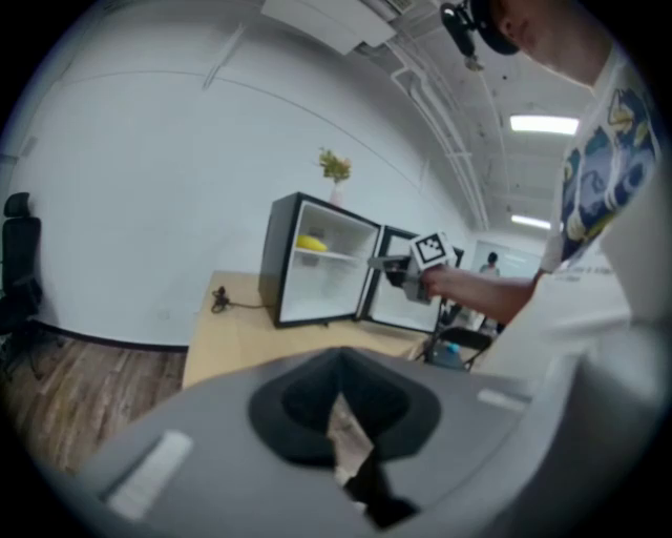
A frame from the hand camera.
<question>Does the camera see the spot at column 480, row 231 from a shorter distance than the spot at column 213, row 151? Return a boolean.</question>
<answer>False</answer>
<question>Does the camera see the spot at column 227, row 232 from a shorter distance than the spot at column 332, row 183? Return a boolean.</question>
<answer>True</answer>
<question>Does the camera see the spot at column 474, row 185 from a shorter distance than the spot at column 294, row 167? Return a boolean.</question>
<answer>False</answer>
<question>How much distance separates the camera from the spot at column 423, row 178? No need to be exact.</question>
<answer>The spot at column 423, row 178 lies at roughly 2.1 meters from the camera.</answer>
